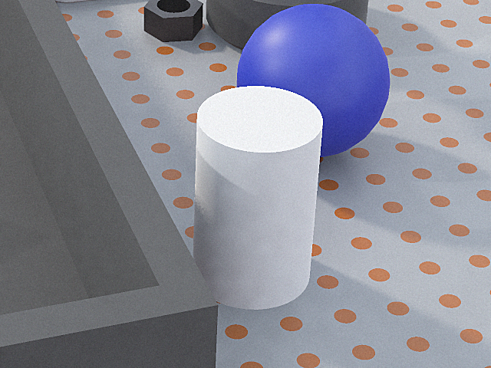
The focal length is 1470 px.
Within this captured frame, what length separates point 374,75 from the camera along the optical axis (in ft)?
2.000

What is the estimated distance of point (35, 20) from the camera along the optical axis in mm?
578

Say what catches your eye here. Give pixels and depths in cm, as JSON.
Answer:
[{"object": "nut", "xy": [173, 19], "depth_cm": 71.6}]

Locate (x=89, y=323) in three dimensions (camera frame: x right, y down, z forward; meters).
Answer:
(-0.045, 0.040, 0.427)

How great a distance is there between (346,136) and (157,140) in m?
0.088

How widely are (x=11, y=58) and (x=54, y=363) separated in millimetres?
232

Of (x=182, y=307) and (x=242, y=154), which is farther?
(x=242, y=154)

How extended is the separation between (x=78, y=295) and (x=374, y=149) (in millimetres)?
165

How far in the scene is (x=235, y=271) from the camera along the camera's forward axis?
54.5 cm

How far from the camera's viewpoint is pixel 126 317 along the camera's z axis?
16.92 inches

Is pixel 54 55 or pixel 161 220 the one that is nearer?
pixel 161 220

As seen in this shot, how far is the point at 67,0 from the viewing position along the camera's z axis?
749 mm

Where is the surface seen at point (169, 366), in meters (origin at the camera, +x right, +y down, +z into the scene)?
(-0.023, 0.055, 0.444)

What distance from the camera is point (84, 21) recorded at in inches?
29.00

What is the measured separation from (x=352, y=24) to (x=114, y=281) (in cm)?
17.4

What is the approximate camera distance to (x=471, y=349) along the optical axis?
21.28 inches

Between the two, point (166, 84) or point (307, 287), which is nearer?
point (307, 287)

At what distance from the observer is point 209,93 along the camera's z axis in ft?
2.244
